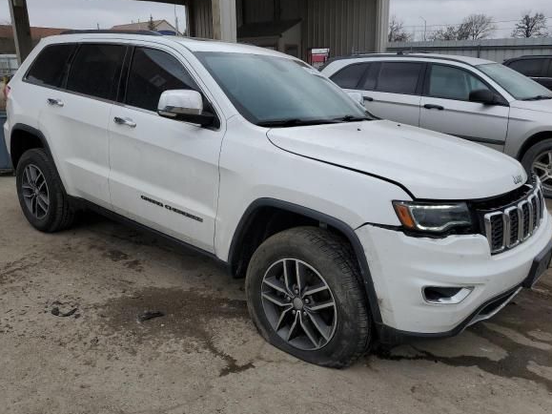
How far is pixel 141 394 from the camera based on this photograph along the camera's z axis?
8.63ft

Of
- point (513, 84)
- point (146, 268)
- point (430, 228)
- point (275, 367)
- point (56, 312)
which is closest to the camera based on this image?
point (430, 228)

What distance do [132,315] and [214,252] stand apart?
75cm

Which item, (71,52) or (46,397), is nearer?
(46,397)

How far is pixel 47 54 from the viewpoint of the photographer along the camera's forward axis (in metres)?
4.70

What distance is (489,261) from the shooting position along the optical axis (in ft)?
8.34

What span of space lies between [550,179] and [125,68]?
18.2ft

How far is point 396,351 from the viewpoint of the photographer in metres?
3.09

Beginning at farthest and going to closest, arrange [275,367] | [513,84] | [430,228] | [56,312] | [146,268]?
1. [513,84]
2. [146,268]
3. [56,312]
4. [275,367]
5. [430,228]

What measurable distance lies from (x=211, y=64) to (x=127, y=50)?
0.90 m

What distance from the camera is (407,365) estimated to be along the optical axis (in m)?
2.95

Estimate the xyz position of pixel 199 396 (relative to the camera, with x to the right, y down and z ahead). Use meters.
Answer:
(-0.40, 0.99, 2.63)

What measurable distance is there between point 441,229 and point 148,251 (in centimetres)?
291

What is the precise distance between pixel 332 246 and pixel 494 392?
117cm

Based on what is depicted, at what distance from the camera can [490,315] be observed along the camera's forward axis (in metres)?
2.75

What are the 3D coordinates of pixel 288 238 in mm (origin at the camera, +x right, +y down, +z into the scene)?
(70, 180, 2839)

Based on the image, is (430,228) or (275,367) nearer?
(430,228)

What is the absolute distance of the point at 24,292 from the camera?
3712mm

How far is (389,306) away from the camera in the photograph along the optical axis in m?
2.52

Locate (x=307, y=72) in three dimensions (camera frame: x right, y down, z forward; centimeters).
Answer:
(26, -112, 415)

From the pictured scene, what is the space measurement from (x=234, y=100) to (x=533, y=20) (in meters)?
58.0

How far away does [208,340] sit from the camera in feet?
10.4

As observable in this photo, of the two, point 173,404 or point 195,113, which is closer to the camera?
point 173,404
